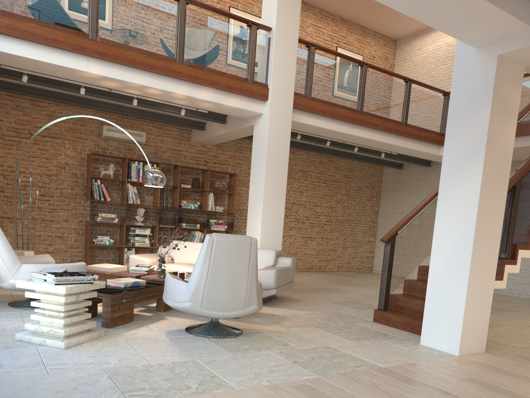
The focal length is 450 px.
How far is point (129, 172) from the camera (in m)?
8.768
